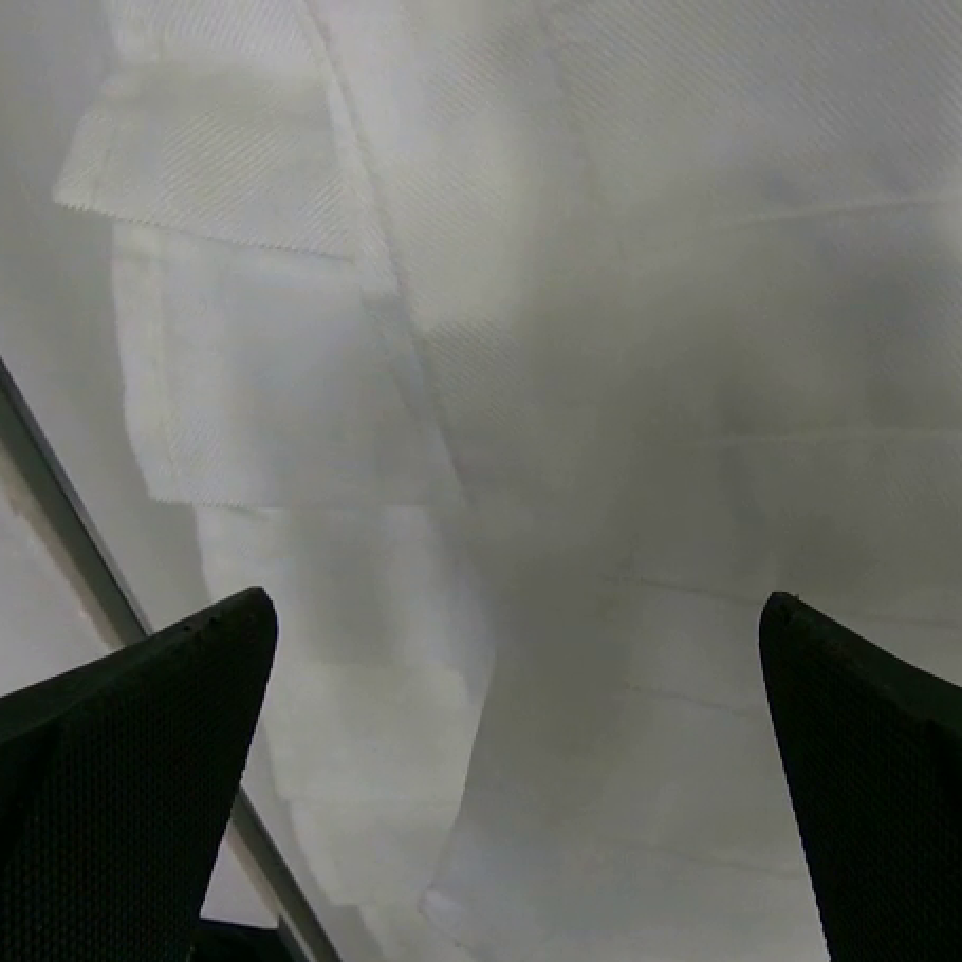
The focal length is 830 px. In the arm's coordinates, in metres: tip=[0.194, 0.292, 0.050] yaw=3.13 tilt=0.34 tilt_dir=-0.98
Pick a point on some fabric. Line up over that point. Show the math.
Fabric: pixel (719, 305)
Going straight down, the gripper lands at: (553, 502)
Gap right in the image ≈ 0.029 m
Gap up in the image ≈ 0.046 m
Image right, in the arm's axes = (cos(yaw), sin(yaw)) = (cos(3.13), sin(3.13)) = (-1.000, 0.012)
Image up, in the arm's axes = (-sin(yaw), cos(yaw)) = (-0.012, -1.000)
Move = gap right · image right + gap up · image up = 0.029 · (-1.000, 0.012) + 0.046 · (-0.012, -1.000) = (-0.030, -0.046) m
Target = tip + move = (0.194, 0.292) + (-0.030, -0.046) = (0.164, 0.246) m
Length of the move = √((-0.030)² + (-0.046)²) = 0.055 m
Lined up before the move (within 0.02 m)? 0.055 ≥ 0.02, so no
